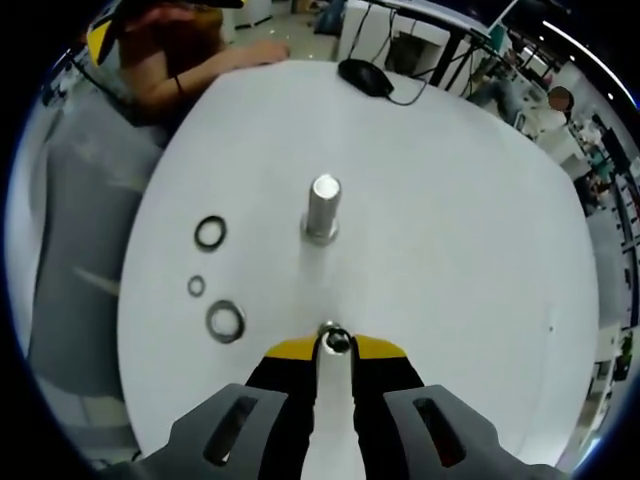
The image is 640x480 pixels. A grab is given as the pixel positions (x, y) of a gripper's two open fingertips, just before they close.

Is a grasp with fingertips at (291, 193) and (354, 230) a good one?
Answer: Yes

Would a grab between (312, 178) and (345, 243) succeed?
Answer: Yes

